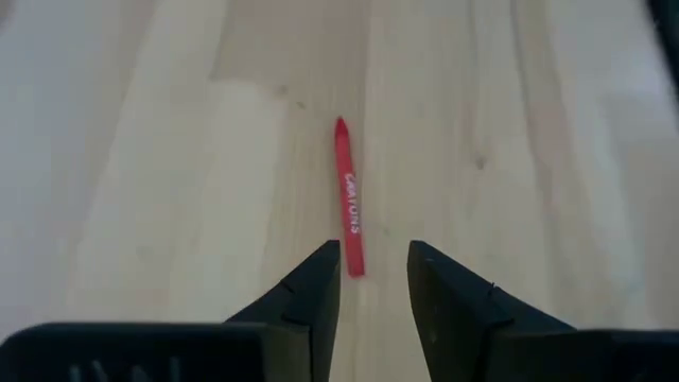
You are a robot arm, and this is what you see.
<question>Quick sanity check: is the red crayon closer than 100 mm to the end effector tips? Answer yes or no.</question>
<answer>yes</answer>
